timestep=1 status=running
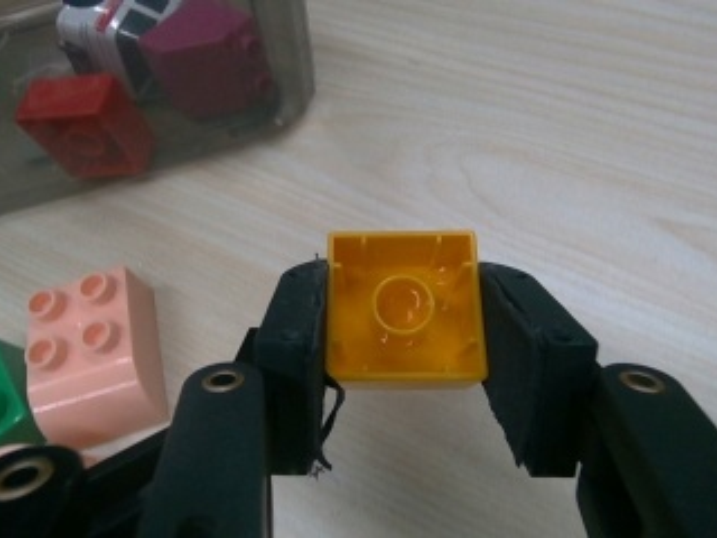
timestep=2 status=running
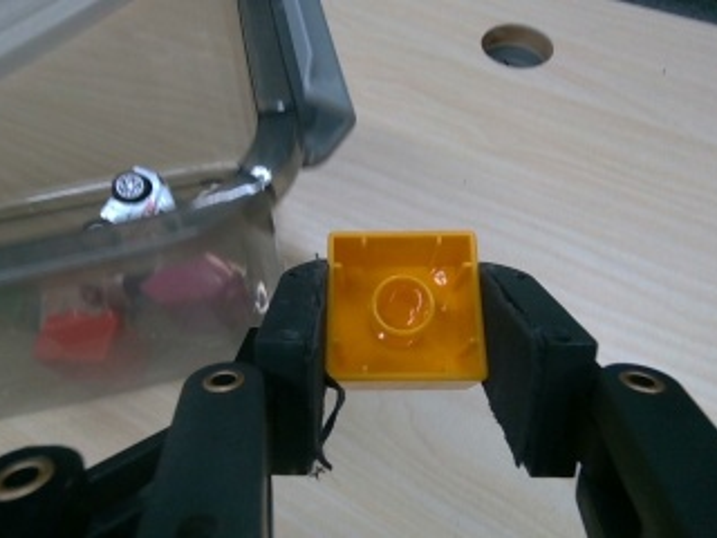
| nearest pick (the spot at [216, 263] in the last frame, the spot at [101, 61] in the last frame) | The spot at [216, 263] in the last frame. |
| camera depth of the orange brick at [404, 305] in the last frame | 11 centimetres. |
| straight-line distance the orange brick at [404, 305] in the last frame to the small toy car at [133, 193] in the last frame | 16 centimetres. |
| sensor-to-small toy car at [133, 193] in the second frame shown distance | 22 centimetres. |
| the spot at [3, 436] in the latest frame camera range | 21 centimetres. |
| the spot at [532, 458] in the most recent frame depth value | 8 centimetres. |
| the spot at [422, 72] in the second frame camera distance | 33 centimetres. |
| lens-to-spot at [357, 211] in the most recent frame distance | 27 centimetres. |
